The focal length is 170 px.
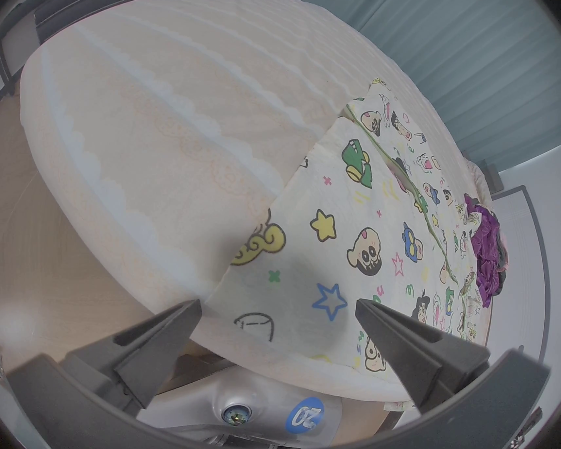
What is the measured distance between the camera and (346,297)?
0.389ft

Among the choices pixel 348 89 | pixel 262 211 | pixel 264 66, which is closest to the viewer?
pixel 262 211

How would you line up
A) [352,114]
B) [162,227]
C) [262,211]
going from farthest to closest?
[352,114] > [262,211] > [162,227]

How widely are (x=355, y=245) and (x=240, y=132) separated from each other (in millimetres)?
124

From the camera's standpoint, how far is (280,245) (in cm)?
10.6

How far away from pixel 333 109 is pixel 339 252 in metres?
0.168

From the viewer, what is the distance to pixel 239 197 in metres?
0.102

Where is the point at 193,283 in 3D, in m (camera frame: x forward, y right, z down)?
(0.085, -0.048, 0.033)

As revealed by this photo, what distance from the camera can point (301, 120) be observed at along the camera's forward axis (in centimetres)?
14.6

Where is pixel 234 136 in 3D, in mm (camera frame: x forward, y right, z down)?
(111, -33, -63)

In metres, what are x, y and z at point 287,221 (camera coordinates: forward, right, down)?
(0.111, 0.005, -0.002)

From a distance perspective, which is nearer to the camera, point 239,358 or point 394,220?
point 239,358

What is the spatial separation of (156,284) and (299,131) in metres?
0.158

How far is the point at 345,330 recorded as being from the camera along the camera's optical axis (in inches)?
4.44

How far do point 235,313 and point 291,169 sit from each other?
0.103 m

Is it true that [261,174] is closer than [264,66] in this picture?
Yes

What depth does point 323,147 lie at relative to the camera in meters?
0.142

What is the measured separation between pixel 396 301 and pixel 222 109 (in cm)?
23.2

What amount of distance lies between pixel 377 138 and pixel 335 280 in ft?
0.666

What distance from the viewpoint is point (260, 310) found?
0.095 meters

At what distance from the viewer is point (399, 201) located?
0.177 meters

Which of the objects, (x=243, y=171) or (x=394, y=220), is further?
(x=394, y=220)

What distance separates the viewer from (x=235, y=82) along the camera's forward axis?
12.6 centimetres
